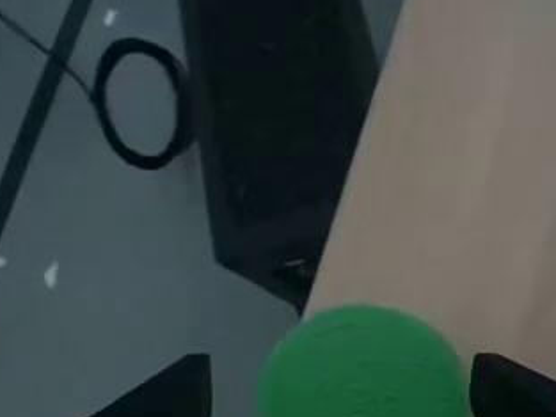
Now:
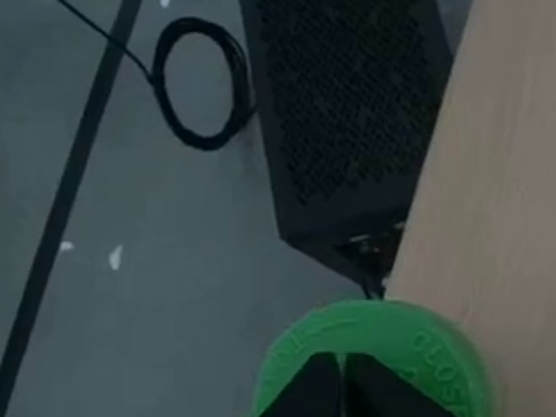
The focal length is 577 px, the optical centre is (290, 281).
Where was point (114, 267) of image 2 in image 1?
[49, 284]
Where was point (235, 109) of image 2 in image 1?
[178, 129]
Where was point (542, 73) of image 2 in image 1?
[434, 127]
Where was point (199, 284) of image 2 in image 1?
[137, 303]
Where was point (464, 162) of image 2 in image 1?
[367, 202]
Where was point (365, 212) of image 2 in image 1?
[298, 236]
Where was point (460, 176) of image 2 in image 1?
[363, 214]
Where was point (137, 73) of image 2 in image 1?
[78, 91]
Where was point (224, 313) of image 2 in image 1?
[161, 332]
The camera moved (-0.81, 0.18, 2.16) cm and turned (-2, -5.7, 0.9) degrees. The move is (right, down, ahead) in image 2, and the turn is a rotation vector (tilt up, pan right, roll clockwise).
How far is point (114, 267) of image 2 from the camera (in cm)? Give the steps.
Same point in image 1: (49, 284)
Lens distortion: small
With the camera's turn undone = (49, 284) rotated by (2, 5.7, -0.9) degrees = (114, 267)
Disparity in x = 114 - 114 = 0 px, too small to triangulate
Depth by eye ≈ 138.8 cm
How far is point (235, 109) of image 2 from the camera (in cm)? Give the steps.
Same point in image 1: (178, 129)
Lens distortion: small
With the camera's turn undone = (178, 129) rotated by (2, 5.7, -0.9) degrees = (233, 111)
Disparity in x = 233 - 235 = -2 px, too small to triangulate
Depth by eye ≈ 128.9 cm
